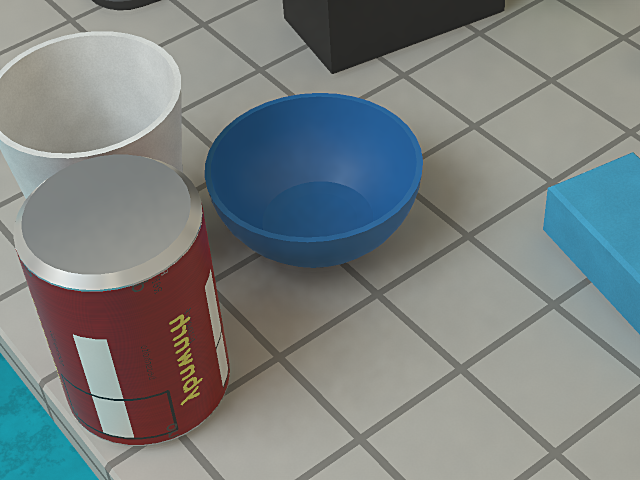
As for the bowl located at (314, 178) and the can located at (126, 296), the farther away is the bowl.
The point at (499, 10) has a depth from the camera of 729 millimeters.
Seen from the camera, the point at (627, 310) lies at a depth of 559 millimeters.
